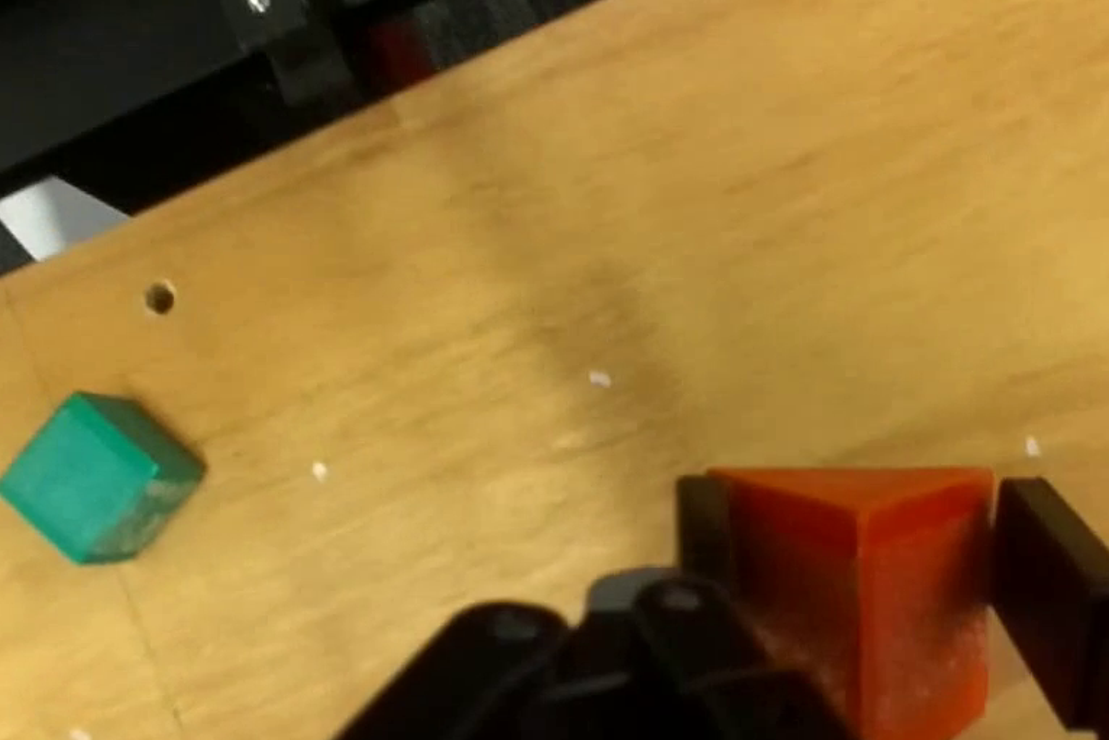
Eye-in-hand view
Estimate the distance that separates the green block seen at (100,478) and the red block seen at (860,540). Answer in millimeters. Number only.
=> 220
Which is farther out, the green block seen at (100,478) or the red block seen at (860,540)?
=> green block
Let me know whether the green block seen at (100,478) exceeds 21 mm in width. Return a boolean.
=> True
